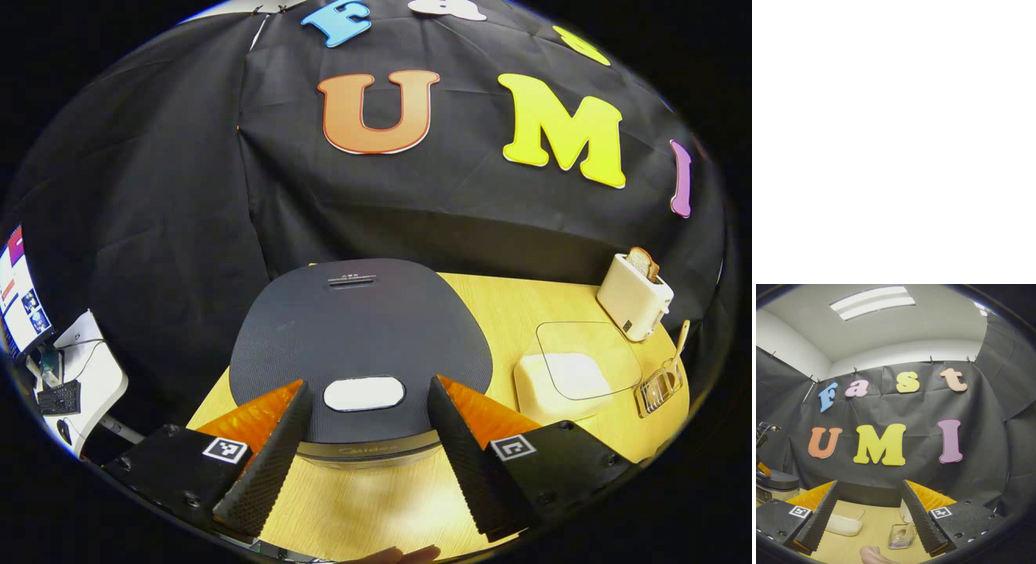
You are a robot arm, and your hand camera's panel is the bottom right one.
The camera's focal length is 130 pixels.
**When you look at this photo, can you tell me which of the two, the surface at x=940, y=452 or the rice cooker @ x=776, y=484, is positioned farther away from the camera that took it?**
The surface at x=940, y=452, it's more distant.

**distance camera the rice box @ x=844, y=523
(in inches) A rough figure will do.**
Close to 13in.

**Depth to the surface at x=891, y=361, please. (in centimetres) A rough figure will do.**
187cm from the camera.

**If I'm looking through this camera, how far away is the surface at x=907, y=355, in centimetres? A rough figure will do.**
Approximately 185cm.

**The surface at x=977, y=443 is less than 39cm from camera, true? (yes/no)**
No.

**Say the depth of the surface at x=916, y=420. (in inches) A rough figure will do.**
Close to 34in.

